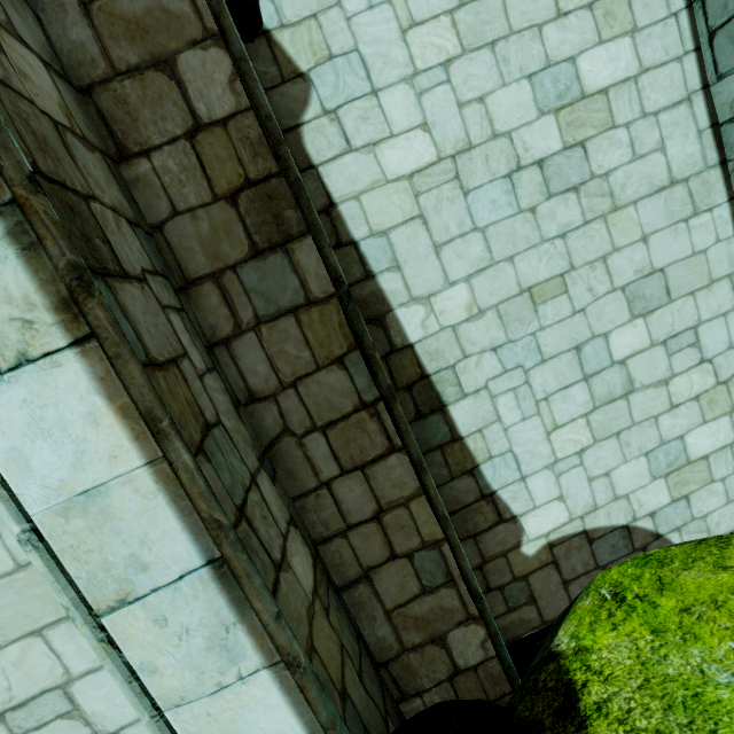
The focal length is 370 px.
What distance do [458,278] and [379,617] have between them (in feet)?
9.29

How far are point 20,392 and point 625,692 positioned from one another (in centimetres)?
213

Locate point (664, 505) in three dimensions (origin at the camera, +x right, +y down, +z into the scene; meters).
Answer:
(3.08, 1.43, 3.80)

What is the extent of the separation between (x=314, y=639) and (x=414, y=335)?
7.46ft

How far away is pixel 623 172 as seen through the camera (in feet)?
10.7

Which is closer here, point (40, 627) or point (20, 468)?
point (20, 468)

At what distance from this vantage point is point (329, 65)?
2.87 metres

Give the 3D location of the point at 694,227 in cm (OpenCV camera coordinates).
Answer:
(304, -129, 341)

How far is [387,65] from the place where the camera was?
2.92m

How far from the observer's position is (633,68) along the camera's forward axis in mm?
3137

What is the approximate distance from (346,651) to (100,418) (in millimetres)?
2042

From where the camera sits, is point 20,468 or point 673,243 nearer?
point 20,468

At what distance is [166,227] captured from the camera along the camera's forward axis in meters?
2.26

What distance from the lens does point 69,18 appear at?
2053 millimetres

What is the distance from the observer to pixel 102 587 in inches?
59.3

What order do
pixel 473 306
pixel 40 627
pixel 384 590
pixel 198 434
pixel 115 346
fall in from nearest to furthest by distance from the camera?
pixel 115 346 → pixel 198 434 → pixel 40 627 → pixel 384 590 → pixel 473 306

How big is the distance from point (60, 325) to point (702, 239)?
4.86 metres

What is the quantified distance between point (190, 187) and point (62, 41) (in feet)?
3.24

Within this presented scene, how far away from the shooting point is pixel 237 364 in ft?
7.98

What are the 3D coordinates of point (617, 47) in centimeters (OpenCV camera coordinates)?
(212, -270, 310)

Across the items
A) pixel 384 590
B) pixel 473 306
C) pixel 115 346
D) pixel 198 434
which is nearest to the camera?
pixel 115 346

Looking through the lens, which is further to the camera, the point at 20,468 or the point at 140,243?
the point at 140,243

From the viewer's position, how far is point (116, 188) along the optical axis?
2.00 meters
